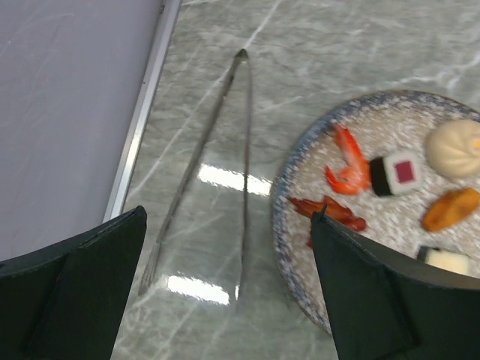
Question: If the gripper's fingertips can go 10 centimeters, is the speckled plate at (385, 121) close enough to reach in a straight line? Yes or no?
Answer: No

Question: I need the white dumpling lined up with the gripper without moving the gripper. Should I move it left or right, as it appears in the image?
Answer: Left

